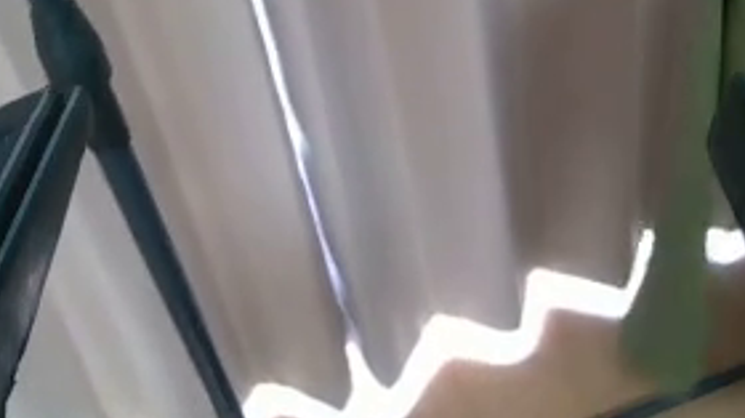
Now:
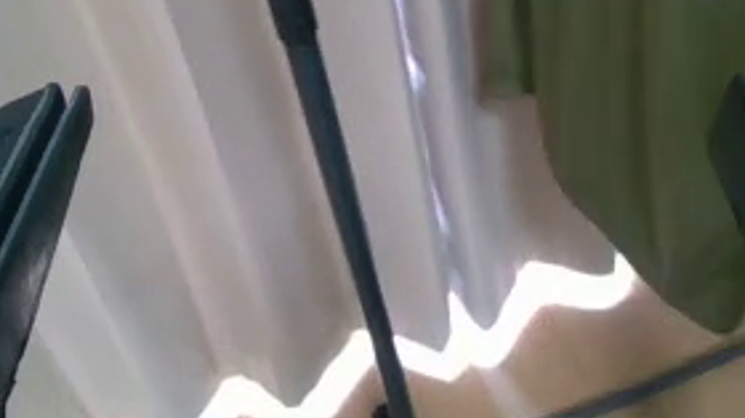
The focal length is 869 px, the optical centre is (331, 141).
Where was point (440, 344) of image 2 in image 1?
[340, 401]
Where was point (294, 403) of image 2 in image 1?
out of view
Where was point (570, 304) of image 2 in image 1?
[476, 358]
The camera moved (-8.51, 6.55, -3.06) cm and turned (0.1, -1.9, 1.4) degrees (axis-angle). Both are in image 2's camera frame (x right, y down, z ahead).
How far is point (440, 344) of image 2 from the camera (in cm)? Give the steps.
In image 1: (340, 401)
Lens distortion: small
Corrected for the turn = (340, 401) rotated by (-0.1, 1.9, -1.4) degrees = (375, 402)
Disparity in x = 375 - 440 = -65 px
Pixels from centre = 375 - 331 = 44 px
Depth = (focal length * move right - pixels from centre * move ahead) / disparity = (869 * (-8.51) - 44 * (-3.06)) / (-65) = (-7395.19 - (-134.64)) / (-65) = -7260.55 / (-65) = 111.7 cm
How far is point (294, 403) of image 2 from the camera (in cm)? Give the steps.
In image 1: out of view, so can't triangulate
Depth by eye ~ 108.4 cm
